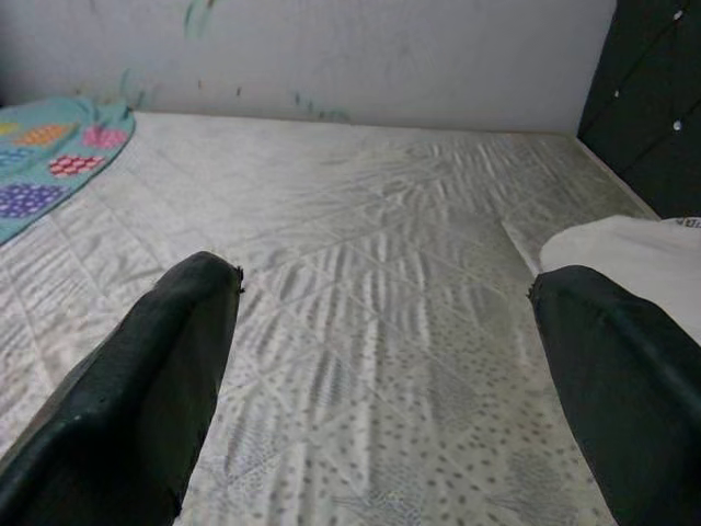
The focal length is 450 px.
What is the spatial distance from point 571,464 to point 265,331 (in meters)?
0.391

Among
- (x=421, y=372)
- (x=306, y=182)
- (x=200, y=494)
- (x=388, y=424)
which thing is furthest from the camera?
(x=306, y=182)

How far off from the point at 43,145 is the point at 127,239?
21.23 inches

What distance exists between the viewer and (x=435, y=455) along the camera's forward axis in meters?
0.460

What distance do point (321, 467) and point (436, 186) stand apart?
70.1cm

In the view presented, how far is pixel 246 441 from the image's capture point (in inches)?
18.37

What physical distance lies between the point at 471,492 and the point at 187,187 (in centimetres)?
80.2

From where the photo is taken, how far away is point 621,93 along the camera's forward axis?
1068 millimetres

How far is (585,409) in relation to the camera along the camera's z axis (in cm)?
8.4

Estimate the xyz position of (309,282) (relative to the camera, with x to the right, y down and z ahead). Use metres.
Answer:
(-0.065, 0.035, 0.695)

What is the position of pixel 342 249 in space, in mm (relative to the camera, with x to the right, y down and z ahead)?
(-15, -18, 775)

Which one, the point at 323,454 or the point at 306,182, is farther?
the point at 306,182

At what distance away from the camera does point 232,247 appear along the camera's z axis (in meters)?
0.772

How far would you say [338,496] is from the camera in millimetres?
421

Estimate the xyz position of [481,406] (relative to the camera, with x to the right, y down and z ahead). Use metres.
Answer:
(0.153, 0.171, 0.516)

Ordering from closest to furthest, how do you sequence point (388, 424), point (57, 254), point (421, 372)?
point (388, 424), point (421, 372), point (57, 254)

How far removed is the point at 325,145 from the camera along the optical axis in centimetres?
119.0

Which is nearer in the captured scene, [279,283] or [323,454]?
[323,454]

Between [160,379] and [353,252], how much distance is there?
0.705m

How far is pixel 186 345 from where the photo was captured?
7.1cm

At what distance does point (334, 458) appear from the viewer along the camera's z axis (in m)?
0.454

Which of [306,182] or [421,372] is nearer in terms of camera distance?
[421,372]

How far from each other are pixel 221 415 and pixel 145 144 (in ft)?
2.982
